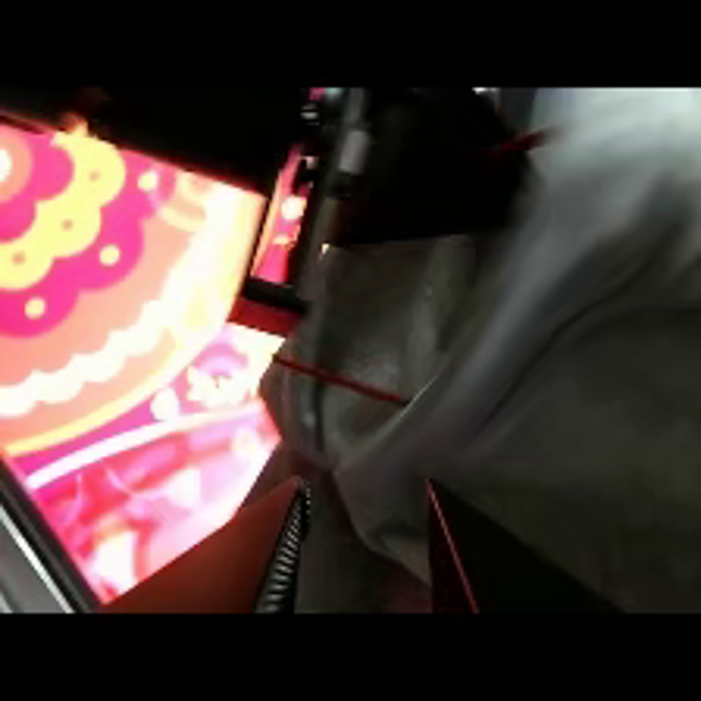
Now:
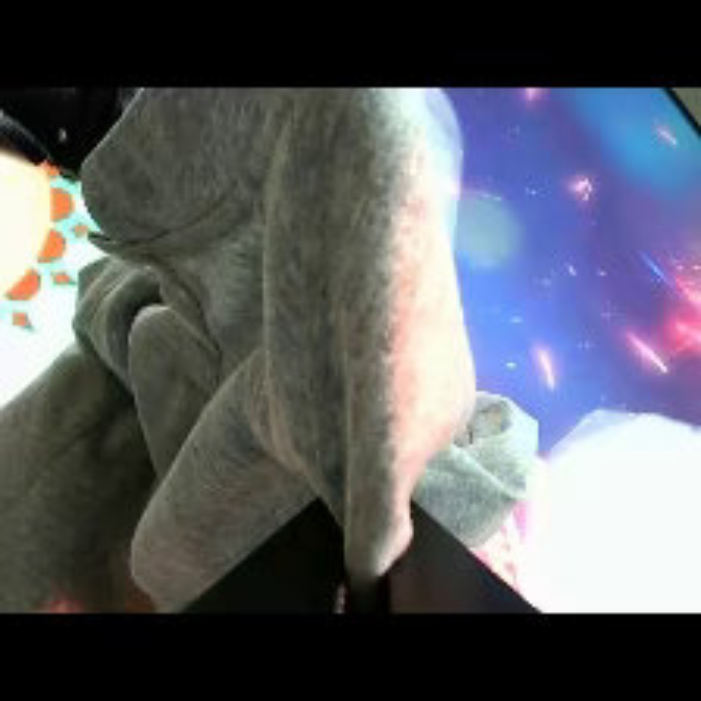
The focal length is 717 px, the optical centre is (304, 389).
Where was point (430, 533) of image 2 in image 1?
on the gripper
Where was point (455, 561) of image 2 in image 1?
on the gripper
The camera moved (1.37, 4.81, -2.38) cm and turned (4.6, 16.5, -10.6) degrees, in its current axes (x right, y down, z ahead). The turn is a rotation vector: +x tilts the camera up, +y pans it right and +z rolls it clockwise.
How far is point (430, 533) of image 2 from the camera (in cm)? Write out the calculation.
Match in image 1: it moves with the camera, so can't triangulate
Depth by eye ≈ 13.2 cm
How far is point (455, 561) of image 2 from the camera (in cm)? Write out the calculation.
Match in image 1: it moves with the camera, so can't triangulate
Depth by eye ≈ 12.0 cm
